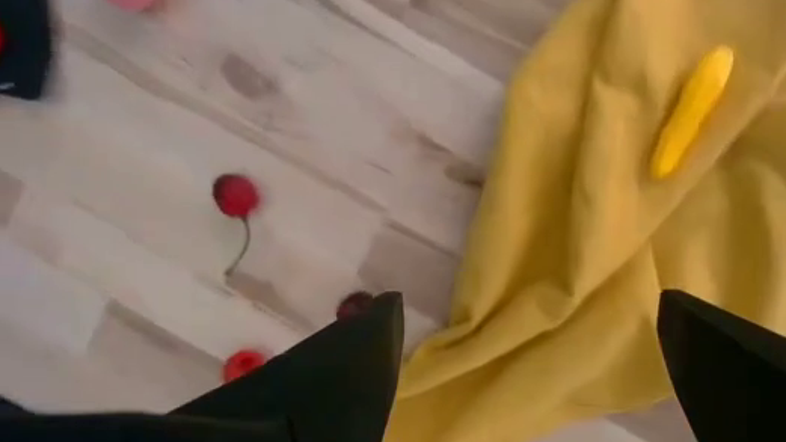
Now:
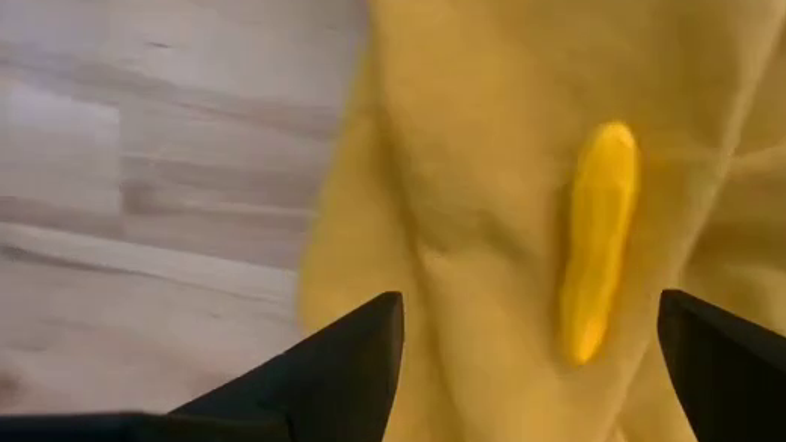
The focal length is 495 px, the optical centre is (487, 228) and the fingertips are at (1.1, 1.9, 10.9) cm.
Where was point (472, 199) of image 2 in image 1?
[638, 58]
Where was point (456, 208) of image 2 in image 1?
[627, 59]
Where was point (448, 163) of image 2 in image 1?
[637, 33]
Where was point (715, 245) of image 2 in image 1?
[743, 150]
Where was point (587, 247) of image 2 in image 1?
[689, 105]
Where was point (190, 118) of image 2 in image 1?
out of view
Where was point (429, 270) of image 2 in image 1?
[594, 91]
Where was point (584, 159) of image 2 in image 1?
[707, 59]
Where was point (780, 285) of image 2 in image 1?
[773, 184]
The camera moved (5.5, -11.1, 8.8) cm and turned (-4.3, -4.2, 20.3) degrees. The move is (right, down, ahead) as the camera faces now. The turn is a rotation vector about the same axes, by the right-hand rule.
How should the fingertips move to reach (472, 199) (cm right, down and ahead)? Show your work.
Match in image 1: (638, 58)
Lens distortion: small
Corrected for the turn = (638, 58) rotated by (4.3, 4.2, -20.3) degrees = (604, -39)
Disparity in y = -39 − 199 = -238 px
Pixels from centre = -39 − 228 = -267 px
Depth = (focal length × move down − pixels from centre × move ahead) ÷ disparity = (495 × (-11.1) − (-267) × 8.8) ÷ (-238) = (-5494.5 − (-2349.6)) ÷ (-238) = -3144.9 ÷ (-238) = 13.2 cm
Right of the camera = (x − centre x) × depth ÷ focal length = (472 − 487) × 13.2 ÷ 495 = -0.4 cm
Down from the camera = (y − centre y) × depth ÷ focal length = (199 − 228) × 13.2 ÷ 495 = -0.8 cm
From the fingertips = (right, down, depth) − fingertips = (-0.4, -0.8, 13.2) − (1.1, 1.9, 10.9) = (-1.5, -2.7, 2.3) cm
If I closed now, would that point be between the fingertips? no
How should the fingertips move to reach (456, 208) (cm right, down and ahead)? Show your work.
Match in image 1: (627, 59)
Lens distortion: small
Corrected for the turn = (627, 59) rotated by (4.3, 4.2, -20.3) degrees = (593, -34)
Disparity in y = -34 − 208 = -242 px
Pixels from centre = -34 − 228 = -262 px
Depth = (focal length × move down − pixels from centre × move ahead) ÷ disparity = (495 × (-11.1) − (-262) × 8.8) ÷ (-242) = (-5494.5 − (-2305.6)) ÷ (-242) = -3188.9 ÷ (-242) = 13.2 cm
Right of the camera = (x − centre x) × depth ÷ focal length = (456 − 487) × 13.2 ÷ 495 = -0.8 cm
Down from the camera = (y − centre y) × depth ÷ focal length = (208 − 228) × 13.2 ÷ 495 = -0.5 cm
From the fingertips = (right, down, depth) − fingertips = (-0.8, -0.5, 13.2) − (1.1, 1.9, 10.9) = (-1.9, -2.4, 2.3) cm
If I closed now, would that point be between the fingertips? no
